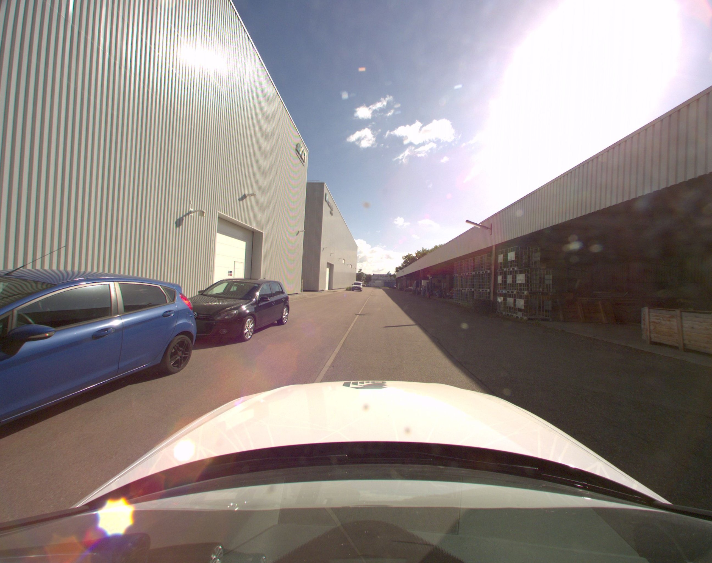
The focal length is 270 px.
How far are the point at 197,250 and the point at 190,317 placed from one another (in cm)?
818

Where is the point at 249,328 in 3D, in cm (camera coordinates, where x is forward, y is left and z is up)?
(646, 269, -115)

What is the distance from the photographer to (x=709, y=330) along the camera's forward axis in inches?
234

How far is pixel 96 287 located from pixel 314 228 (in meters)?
33.1

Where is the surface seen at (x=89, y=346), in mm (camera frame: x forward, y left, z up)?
(2786, 2843, -685)

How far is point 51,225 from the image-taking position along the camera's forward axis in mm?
6225

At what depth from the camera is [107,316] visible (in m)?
3.01

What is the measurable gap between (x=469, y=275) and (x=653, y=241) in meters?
10.8

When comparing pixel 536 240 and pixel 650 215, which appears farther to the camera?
pixel 536 240

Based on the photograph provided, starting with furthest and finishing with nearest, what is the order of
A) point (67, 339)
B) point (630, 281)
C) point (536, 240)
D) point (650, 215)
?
point (630, 281), point (536, 240), point (650, 215), point (67, 339)

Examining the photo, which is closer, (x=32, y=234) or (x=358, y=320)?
(x=32, y=234)

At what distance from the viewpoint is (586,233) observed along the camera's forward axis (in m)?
16.8

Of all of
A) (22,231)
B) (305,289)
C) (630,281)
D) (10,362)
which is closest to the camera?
(10,362)

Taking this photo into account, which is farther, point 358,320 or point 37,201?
point 358,320

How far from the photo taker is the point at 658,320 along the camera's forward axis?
7.02 m

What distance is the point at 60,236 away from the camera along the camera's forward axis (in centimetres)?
641

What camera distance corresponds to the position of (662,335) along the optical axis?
22.7 ft

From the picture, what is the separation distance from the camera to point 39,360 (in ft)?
7.80

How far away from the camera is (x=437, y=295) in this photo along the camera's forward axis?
3272 centimetres

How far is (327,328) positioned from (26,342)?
697 centimetres

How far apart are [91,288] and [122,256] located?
20.2 feet

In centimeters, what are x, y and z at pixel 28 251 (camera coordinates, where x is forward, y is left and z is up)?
(584, 729, 61)

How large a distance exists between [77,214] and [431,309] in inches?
616
